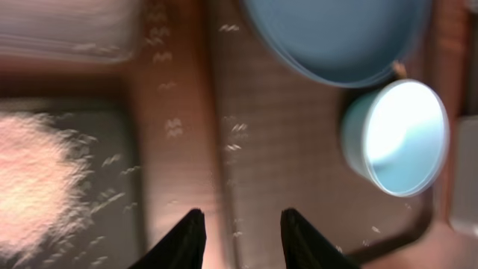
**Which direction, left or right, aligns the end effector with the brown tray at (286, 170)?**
Easy: right.

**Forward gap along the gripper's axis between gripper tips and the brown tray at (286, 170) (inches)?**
5.7 in in the pointing direction.

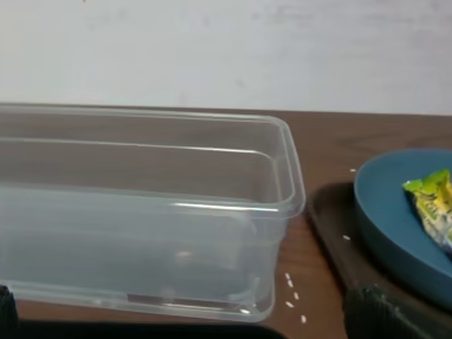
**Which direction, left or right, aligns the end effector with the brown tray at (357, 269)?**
Easy: right.

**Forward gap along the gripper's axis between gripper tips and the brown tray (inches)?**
7.0 in in the pointing direction.

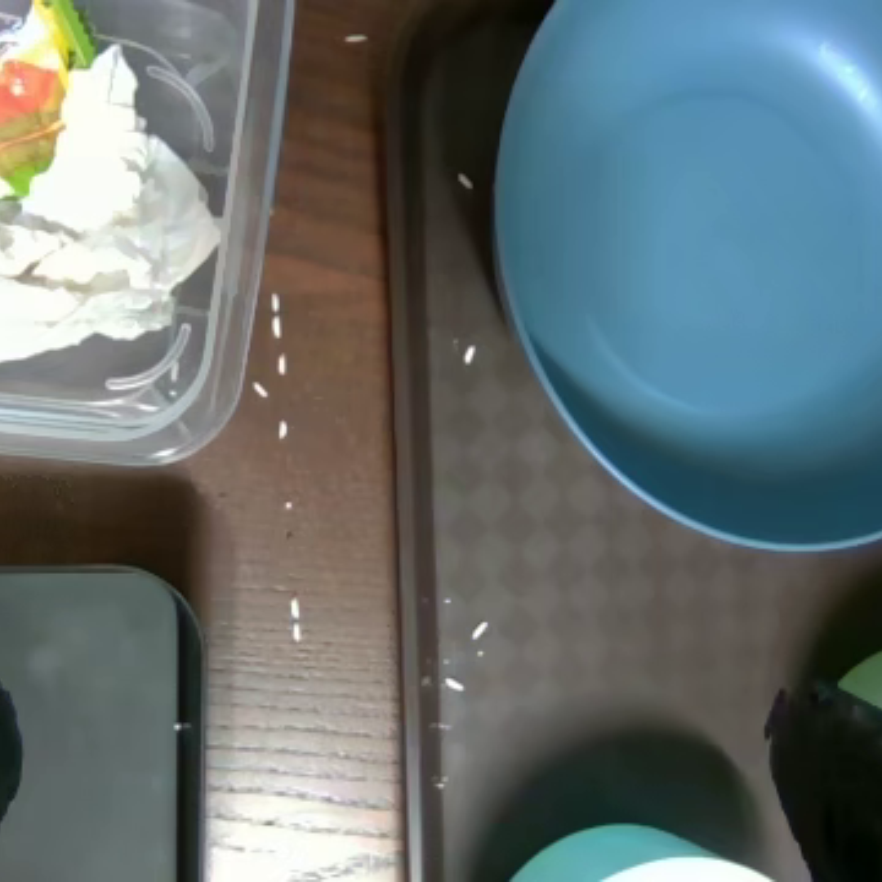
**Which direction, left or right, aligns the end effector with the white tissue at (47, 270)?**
Easy: left.

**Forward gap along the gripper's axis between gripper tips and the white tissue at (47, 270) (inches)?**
5.4 in in the pointing direction.

